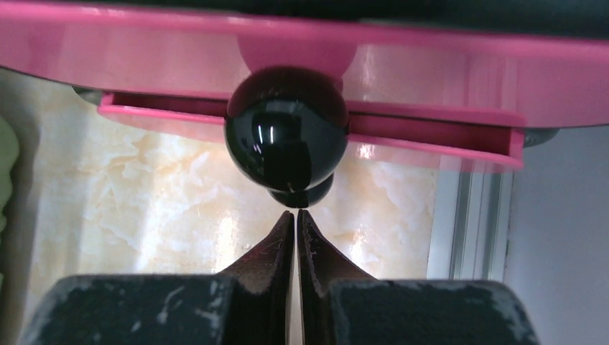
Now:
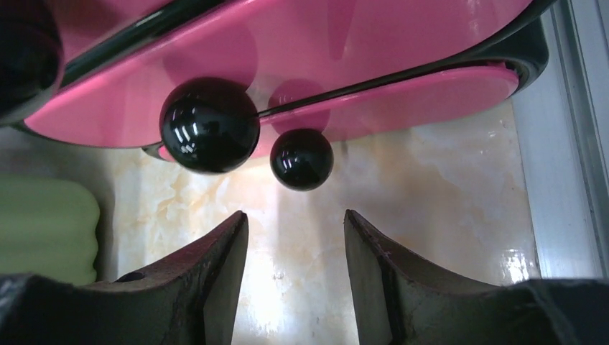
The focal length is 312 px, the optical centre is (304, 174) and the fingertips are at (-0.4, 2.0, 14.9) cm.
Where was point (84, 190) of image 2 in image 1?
[6, 123]
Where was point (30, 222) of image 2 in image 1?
out of view
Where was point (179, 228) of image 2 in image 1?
[139, 189]
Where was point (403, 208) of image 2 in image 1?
[358, 211]
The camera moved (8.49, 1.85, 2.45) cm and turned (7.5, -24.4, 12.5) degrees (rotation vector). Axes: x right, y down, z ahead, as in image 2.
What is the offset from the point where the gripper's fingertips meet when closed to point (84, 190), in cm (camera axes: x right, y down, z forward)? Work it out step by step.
Same point in image 1: (6, 123)
Lens distortion: small
Corrected for the turn = (6, 123) rotated by (-7.5, 24.4, -12.5) degrees = (195, 209)
Disparity in x = 195 − 84 = 111 px
Pixels from centre = 195 − 304 = -109 px
Depth = (focal length × move right − pixels from centre × move ahead) ÷ disparity = (312 × 8.49 − (-109) × 2.45) ÷ 111 = (2648.88 − (-267.05)) ÷ 111 = 2915.93 ÷ 111 = 26.3 cm
Right of the camera ≈ -18.9 cm
Down from the camera ≈ 1.3 cm
Offset = (right, down, depth) − fingertips = (-18.9, 1.3, 26.3) − (-0.4, 2.0, 14.9) = (-18.5, -0.7, 11.4) cm
Between the fingers? no
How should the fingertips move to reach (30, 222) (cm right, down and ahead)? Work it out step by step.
Same point in image 1: out of view, so can't triangulate
Depth by eye ≈ 22.0 cm
Right of the camera ≈ -19.7 cm
Down from the camera ≈ 3.4 cm
Offset = (right, down, depth) − fingertips = (-19.7, 3.4, 22.0) − (-0.4, 2.0, 14.9) = (-19.3, 1.4, 7.1) cm
Between the fingers? no
